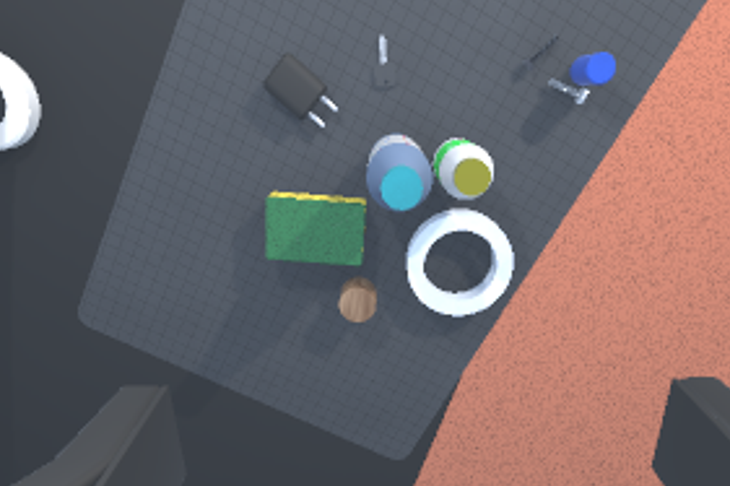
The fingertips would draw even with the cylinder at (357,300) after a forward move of four hundred twenty-one millimetres.
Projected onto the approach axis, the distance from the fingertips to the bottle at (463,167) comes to three hundred fifty-nine millimetres.
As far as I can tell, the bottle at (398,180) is three hundred eighty-seven millimetres from the camera.
